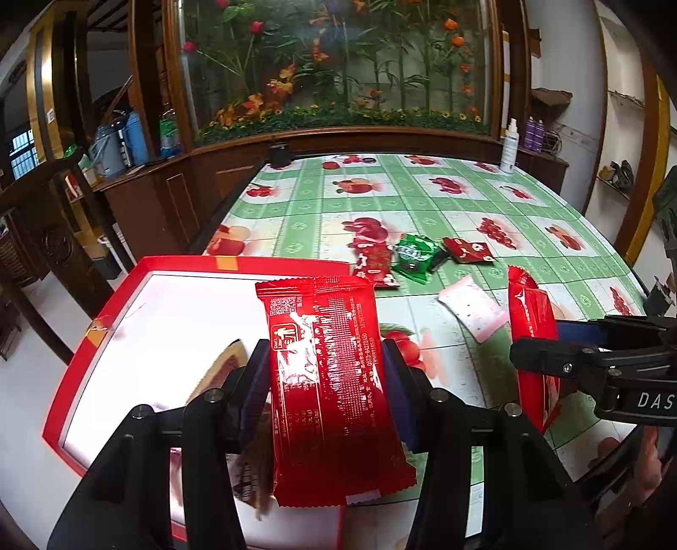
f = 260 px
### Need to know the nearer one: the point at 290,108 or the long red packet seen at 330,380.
the long red packet seen at 330,380

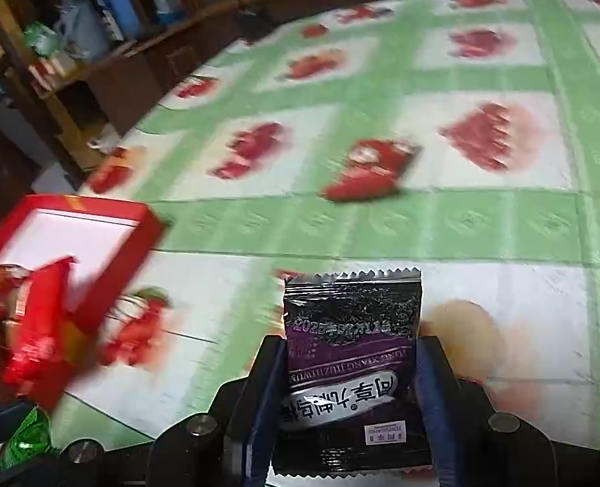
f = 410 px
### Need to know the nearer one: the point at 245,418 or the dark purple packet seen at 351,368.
the point at 245,418

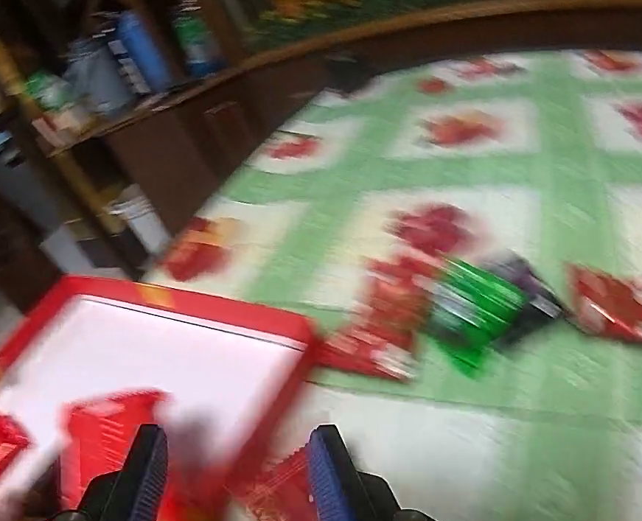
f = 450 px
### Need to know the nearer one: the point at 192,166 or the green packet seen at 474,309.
the green packet seen at 474,309

